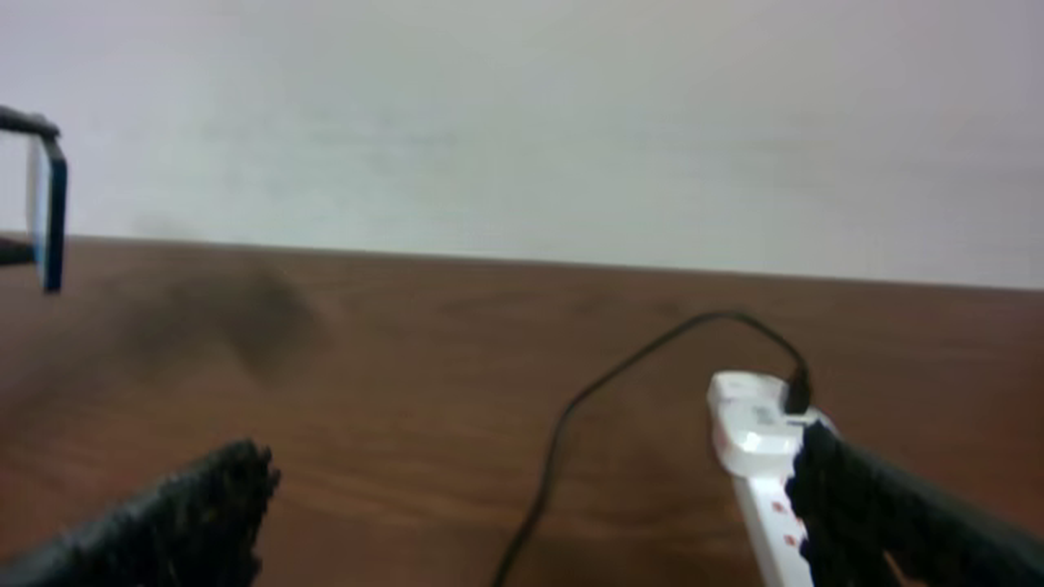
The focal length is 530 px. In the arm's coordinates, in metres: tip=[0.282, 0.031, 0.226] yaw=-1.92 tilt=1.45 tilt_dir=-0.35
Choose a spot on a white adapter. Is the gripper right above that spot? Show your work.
White adapter: pixel (756, 434)
Spot straight below the gripper: below the picture
Error right in the picture ≈ 0.148 m
Error up in the picture ≈ 0.176 m
Picture right, in the arm's axes = (cos(yaw), sin(yaw)) = (cos(-1.92), sin(-1.92)) = (-0.342, -0.940)
Picture up, in the arm's axes = (-sin(yaw), cos(yaw)) = (0.940, -0.342)
Move = error right * picture right + error up * picture up = 0.148 * (-0.342, -0.940) + 0.176 * (0.940, -0.342) = (0.115, -0.199) m
Goal = tip + move = (0.282, 0.031) + (0.115, -0.199) = (0.397, -0.168) m
Distance to move = sqrt(0.115^2 + (-0.199)^2) = 0.230 m
Lined up (within 0.02 m)? 0.230 >= 0.02, so no
